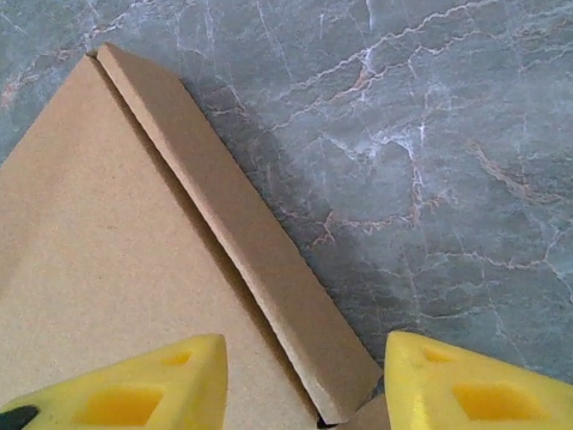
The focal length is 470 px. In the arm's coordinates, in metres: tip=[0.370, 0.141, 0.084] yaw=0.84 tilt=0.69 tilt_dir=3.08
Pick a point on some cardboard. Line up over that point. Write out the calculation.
Cardboard: pixel (120, 238)
Where the gripper would land: (398, 298)
Gap right in the image ≈ -0.077 m
Gap up in the image ≈ 0.020 m
Image right, in the arm's axes = (cos(yaw), sin(yaw)) = (cos(0.84), sin(0.84)) = (0.667, 0.745)
Image up, in the arm's axes = (-sin(yaw), cos(yaw)) = (-0.745, 0.667)
Move = gap right × image right + gap up × image up = -0.077 × (0.667, 0.745) + 0.020 × (-0.745, 0.667) = (-0.066, -0.044) m
Goal = tip + move = (0.370, 0.141) + (-0.066, -0.044) = (0.304, 0.097) m
Length of the move = √((-0.066)² + (-0.044)²) = 0.079 m
Lined up already (within 0.02 m)? 0.079 ≥ 0.02, so no
